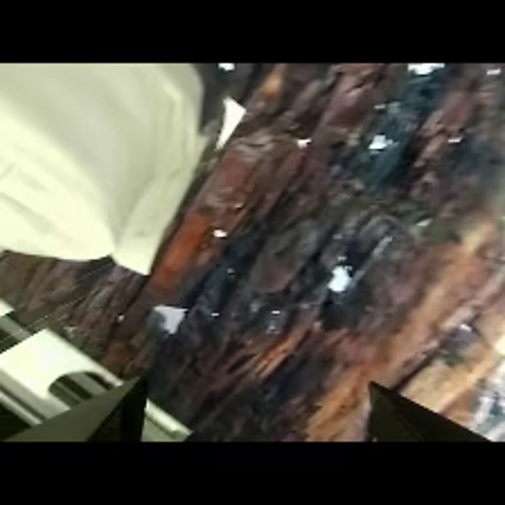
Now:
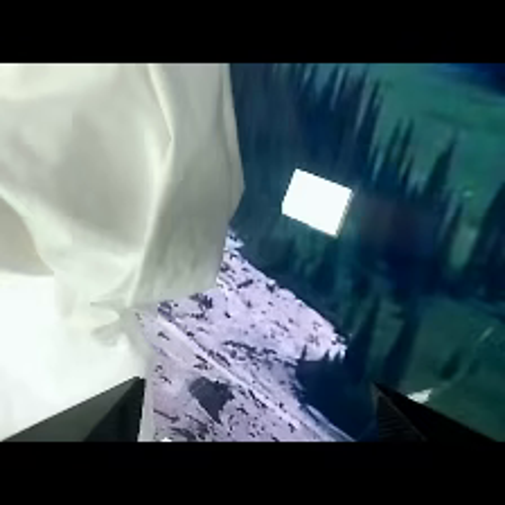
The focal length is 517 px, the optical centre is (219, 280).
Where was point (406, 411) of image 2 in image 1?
on the gripper
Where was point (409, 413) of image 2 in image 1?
on the gripper
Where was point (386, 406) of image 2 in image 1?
on the gripper
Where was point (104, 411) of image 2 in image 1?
on the gripper
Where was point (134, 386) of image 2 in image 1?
on the gripper
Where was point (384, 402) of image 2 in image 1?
on the gripper
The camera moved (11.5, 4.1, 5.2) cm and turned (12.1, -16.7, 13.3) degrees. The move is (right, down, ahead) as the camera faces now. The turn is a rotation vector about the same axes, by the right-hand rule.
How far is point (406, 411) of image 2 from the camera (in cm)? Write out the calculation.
In image 1: it moves with the camera, so can't triangulate
Depth ≈ 13.6 cm
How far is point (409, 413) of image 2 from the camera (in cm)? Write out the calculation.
In image 1: it moves with the camera, so can't triangulate
Depth ≈ 13.5 cm
